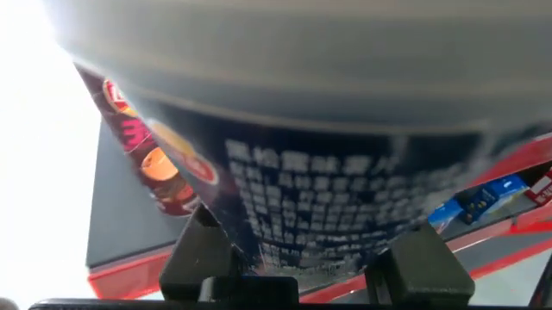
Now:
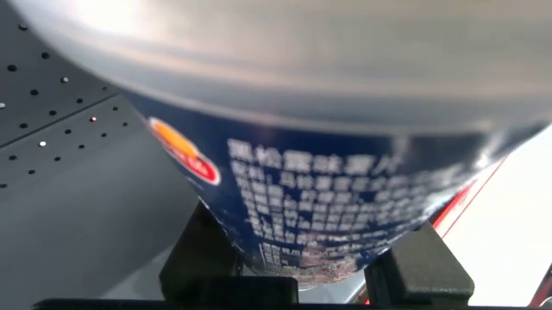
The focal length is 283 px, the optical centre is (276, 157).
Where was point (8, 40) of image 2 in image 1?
out of view
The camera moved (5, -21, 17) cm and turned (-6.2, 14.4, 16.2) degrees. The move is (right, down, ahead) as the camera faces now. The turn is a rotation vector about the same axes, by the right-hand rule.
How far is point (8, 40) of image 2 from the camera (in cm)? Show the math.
In image 1: out of view, so can't triangulate
Depth ≈ 21.1 cm
